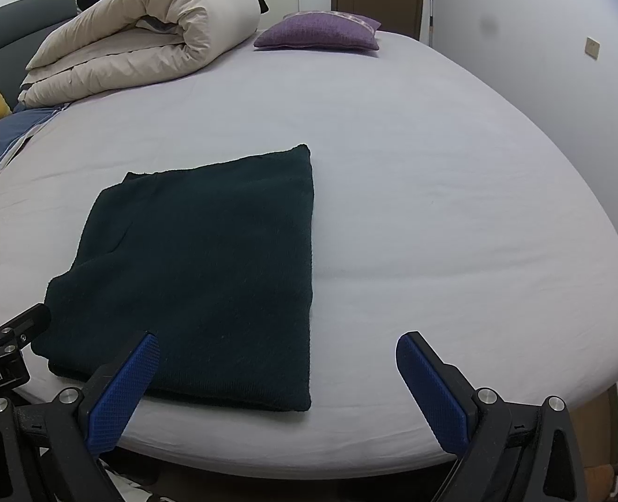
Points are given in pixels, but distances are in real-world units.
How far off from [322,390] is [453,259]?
7.41 inches

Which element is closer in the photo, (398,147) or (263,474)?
(263,474)

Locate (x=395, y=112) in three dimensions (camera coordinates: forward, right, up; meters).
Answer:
(0.486, 0.168, 0.260)

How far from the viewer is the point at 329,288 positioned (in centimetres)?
25.7

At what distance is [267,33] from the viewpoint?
0.778 m

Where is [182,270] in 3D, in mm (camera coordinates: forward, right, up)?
(224, -105, -16)

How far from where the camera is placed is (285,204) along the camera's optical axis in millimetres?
271

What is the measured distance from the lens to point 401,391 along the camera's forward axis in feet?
0.658

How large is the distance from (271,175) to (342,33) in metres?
0.761

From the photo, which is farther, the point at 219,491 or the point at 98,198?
the point at 219,491

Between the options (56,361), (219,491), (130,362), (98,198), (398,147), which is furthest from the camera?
(219,491)

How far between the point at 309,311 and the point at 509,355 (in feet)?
0.636

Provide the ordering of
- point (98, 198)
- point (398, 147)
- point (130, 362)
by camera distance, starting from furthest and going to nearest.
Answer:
point (398, 147) > point (98, 198) > point (130, 362)

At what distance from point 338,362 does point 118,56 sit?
0.980 m

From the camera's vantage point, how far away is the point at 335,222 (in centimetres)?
30.6

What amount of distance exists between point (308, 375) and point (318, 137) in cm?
34.4

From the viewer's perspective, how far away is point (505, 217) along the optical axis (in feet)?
1.038

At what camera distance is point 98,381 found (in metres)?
0.067

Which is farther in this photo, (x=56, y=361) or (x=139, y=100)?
(x=139, y=100)

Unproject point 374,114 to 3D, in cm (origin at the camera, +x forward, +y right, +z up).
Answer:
(47.7, 12.3, 24.7)

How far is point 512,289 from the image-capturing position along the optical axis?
250 mm

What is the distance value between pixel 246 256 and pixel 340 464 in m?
0.183

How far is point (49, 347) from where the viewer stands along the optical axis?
164 mm
